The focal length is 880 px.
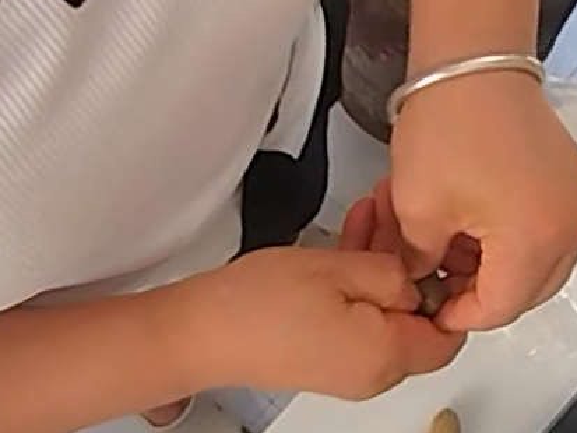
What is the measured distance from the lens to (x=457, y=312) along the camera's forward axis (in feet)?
1.204

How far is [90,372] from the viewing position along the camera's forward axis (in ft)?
1.153

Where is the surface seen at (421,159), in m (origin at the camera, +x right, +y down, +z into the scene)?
(0.053, -0.022, 0.348)

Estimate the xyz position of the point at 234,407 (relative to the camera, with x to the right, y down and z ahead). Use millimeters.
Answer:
(-80, 284, 1295)

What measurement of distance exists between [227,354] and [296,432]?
7.11 inches

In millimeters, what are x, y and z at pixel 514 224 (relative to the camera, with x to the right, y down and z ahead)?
(83, 3, 319)

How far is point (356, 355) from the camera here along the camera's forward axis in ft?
1.141

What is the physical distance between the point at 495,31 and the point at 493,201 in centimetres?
6.9

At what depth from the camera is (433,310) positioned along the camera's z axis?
0.382 metres

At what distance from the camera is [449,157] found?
1.105ft

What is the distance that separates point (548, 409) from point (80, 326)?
27.9cm

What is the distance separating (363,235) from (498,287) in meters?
0.092

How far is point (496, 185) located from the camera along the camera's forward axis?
323 millimetres

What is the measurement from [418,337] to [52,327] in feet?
0.493

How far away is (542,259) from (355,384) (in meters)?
0.093

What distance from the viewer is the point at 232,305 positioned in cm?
35.5

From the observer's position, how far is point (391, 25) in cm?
99.8

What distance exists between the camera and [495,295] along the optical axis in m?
0.338
